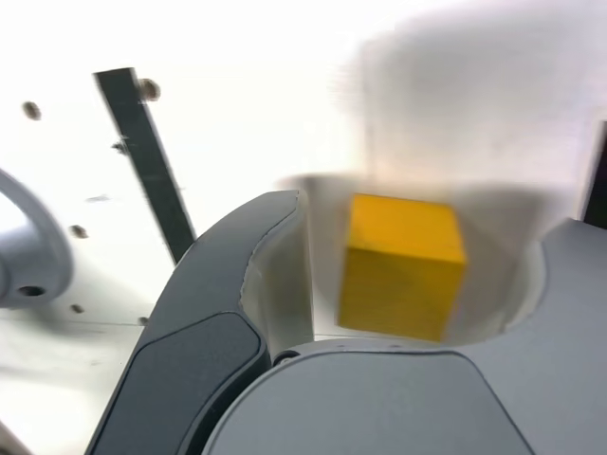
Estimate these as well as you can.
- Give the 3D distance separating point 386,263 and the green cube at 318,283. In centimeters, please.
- I can't find the green cube in this picture.
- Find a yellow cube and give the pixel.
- 403,265
